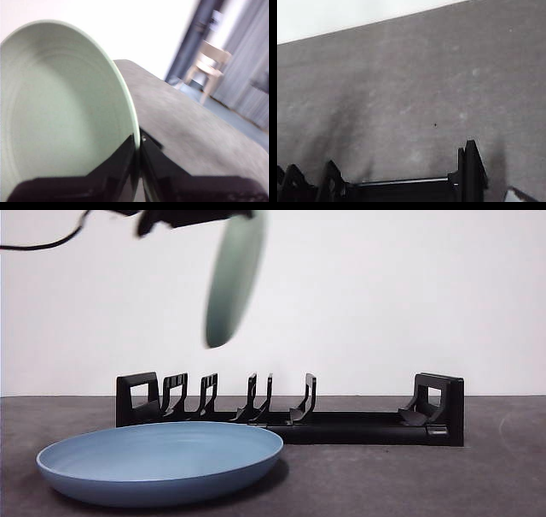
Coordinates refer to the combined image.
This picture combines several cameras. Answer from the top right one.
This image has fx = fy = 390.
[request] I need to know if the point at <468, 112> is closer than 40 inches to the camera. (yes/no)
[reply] yes
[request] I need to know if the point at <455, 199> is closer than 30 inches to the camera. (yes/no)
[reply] yes
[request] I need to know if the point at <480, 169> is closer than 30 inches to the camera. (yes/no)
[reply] yes
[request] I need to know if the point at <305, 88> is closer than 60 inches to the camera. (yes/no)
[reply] yes
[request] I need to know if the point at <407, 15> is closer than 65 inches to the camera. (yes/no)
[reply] yes
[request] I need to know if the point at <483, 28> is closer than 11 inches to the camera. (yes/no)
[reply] no
